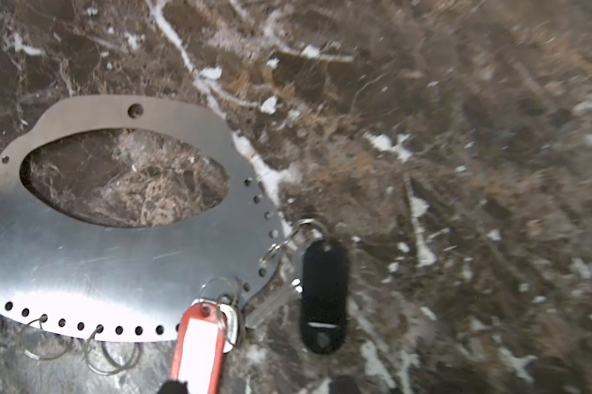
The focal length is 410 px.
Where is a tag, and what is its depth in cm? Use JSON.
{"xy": [195, 369], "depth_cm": 18.5}
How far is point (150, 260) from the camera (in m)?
0.207
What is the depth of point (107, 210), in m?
0.217
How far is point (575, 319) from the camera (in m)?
0.184
